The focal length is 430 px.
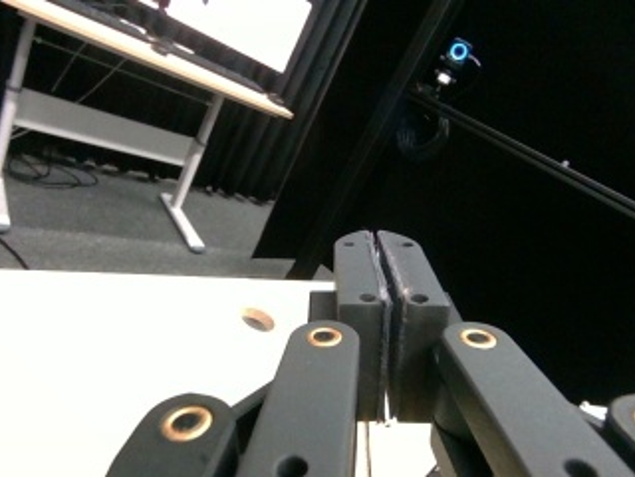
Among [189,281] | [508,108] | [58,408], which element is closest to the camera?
[58,408]

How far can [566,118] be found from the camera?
1.298 m

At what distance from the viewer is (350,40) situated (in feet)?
4.881

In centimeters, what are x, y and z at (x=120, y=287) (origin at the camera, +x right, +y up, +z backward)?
(-21.8, -5.4, -48.5)

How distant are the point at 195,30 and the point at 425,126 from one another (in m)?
1.065

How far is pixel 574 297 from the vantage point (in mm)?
1245

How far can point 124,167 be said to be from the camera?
2.386m

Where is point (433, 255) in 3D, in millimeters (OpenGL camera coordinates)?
(441, -64, -1618)

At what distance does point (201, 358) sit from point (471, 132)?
133.4 cm

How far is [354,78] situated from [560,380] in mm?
1216

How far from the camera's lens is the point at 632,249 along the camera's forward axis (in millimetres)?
1144

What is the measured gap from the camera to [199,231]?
219.0 centimetres

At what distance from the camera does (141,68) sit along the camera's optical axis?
198.8 centimetres

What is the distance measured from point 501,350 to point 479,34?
174.5 centimetres

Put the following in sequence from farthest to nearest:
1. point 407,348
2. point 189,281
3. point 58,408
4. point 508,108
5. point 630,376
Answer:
point 508,108
point 630,376
point 189,281
point 58,408
point 407,348

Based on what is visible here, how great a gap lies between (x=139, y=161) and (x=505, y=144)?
190.0cm

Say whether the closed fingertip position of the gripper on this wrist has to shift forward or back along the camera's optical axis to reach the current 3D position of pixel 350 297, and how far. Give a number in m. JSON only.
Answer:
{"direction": "back", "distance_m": 0.029}

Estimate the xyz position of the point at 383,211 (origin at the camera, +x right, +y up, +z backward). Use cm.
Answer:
(27.9, 11.2, -179.9)

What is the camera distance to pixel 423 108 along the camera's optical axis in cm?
164.9

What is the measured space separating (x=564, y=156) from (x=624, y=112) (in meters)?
0.188

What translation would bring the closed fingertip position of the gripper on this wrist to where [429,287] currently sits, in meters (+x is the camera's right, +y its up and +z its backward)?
(0.008, -0.002, 0.029)

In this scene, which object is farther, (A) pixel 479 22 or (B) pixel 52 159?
(B) pixel 52 159

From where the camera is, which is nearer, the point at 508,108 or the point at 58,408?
the point at 58,408

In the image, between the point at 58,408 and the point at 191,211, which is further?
the point at 191,211

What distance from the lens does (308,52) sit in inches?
98.18

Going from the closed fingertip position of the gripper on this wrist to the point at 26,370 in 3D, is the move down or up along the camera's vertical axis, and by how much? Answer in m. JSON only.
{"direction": "down", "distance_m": 0.097}

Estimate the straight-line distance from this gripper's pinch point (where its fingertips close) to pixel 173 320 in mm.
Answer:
412
